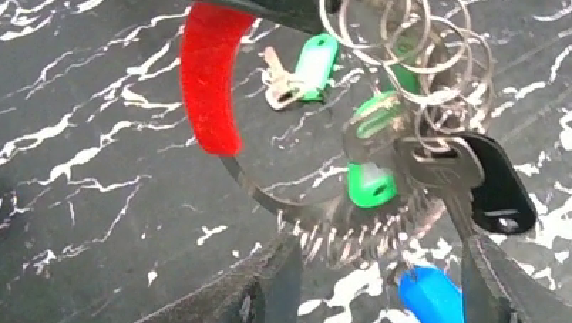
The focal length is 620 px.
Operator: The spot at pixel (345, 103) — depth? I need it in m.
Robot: About 0.354 metres.
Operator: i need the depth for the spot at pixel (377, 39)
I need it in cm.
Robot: About 15.7 centimetres.
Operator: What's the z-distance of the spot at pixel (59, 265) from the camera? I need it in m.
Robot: Around 0.342 metres.
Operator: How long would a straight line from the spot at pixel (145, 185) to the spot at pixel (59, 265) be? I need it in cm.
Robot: Approximately 5.8 centimetres.
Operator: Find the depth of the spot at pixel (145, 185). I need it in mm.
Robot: The depth is 357 millimetres.
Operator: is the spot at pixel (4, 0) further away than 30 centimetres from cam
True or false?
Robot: true
